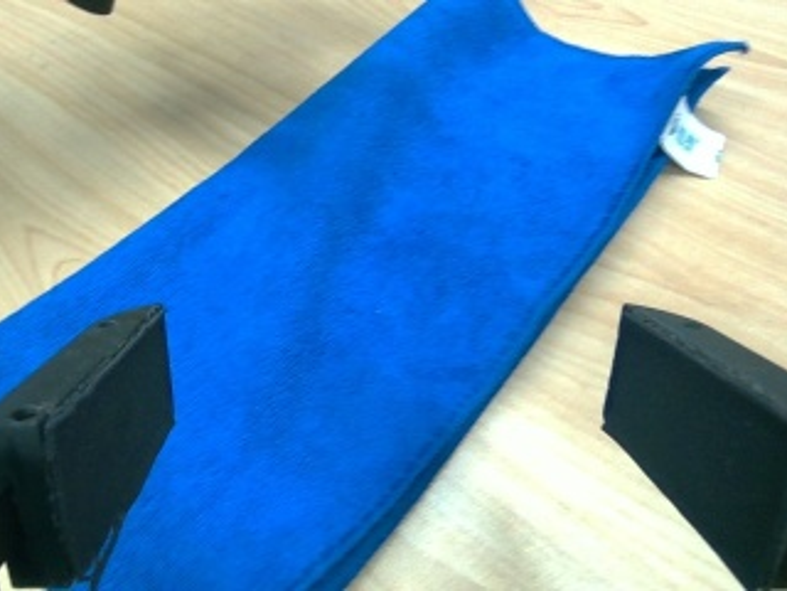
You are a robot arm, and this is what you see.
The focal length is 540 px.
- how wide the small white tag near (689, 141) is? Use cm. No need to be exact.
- Probably around 3 centimetres.
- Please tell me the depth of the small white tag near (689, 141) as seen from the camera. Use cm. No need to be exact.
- 21 centimetres or so.
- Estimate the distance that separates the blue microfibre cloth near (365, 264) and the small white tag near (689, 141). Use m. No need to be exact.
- About 0.14 metres, straight-line.
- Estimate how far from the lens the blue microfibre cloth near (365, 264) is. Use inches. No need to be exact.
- 8 inches.
